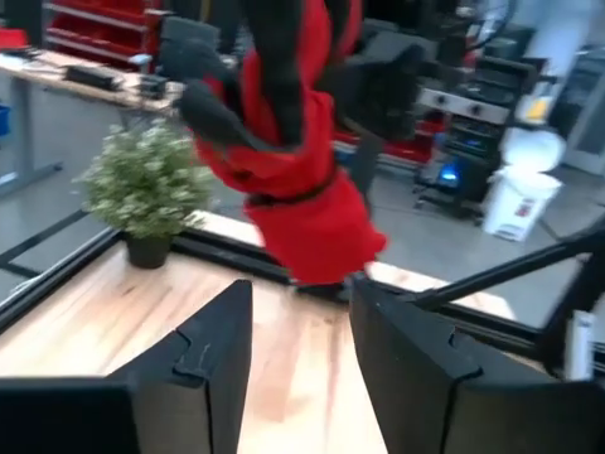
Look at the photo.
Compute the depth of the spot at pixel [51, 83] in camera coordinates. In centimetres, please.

190.7 cm.

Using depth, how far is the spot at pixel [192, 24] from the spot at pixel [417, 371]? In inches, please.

149.3 in.

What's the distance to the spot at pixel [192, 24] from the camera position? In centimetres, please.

332.3 cm.

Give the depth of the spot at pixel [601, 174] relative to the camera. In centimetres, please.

500.6 cm.

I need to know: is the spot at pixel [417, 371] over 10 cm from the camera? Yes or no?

No.

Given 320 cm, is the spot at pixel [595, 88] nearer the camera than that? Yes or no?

No.

